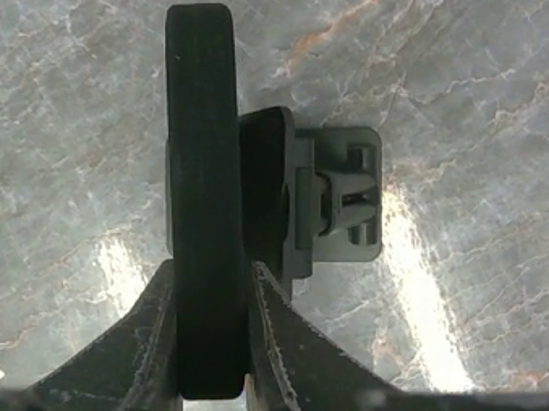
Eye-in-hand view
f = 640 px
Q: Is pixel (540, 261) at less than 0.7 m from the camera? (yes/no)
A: yes
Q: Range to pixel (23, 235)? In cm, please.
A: 35.8 cm
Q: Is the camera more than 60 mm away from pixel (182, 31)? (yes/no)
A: yes
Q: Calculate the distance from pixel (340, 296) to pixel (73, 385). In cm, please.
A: 27.4 cm
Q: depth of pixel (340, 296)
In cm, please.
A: 34.3 cm
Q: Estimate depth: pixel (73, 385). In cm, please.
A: 7.6 cm
